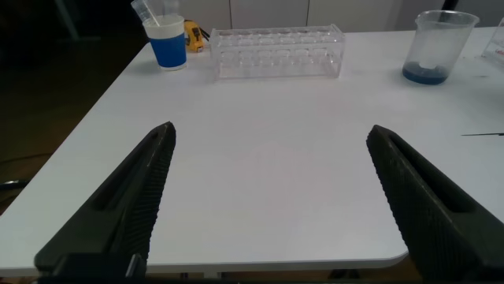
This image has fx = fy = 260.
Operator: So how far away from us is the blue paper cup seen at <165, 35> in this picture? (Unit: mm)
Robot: 474 millimetres
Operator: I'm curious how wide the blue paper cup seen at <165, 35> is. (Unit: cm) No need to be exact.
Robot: 6 centimetres
